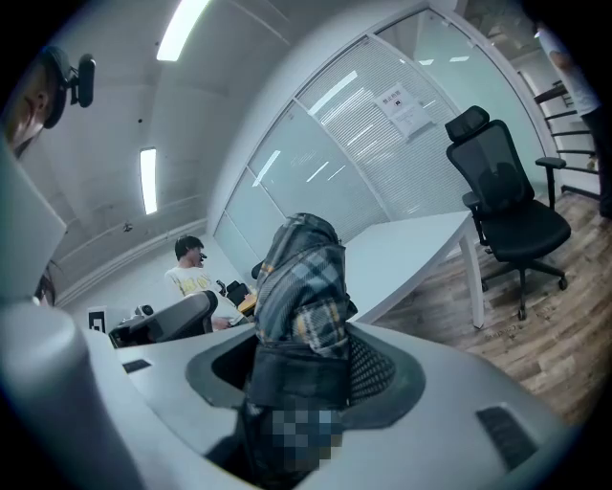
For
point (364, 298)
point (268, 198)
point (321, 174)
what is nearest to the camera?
point (364, 298)

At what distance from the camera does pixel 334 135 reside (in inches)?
47.14

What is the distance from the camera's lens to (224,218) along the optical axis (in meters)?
2.485

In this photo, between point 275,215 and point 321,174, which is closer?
point 321,174

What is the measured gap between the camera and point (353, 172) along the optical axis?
1286 mm

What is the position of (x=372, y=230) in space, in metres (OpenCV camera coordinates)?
(0.574, -0.147, 1.204)

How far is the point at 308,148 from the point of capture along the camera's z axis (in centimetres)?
137.0

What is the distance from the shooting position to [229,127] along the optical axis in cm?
161.4

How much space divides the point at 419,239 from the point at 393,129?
109.8cm

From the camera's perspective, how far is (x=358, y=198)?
4.509ft

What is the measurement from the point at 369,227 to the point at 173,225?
368.6 centimetres

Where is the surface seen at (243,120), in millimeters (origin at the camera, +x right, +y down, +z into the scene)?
(-867, -1720, 1490)

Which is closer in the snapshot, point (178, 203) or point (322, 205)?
point (322, 205)

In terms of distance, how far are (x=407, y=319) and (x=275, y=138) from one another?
2297 mm

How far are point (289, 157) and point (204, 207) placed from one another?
224.5cm

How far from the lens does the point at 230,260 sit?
2964 millimetres

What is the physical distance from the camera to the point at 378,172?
3.875 feet

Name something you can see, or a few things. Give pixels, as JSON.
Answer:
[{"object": "umbrella", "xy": [301, 287]}]
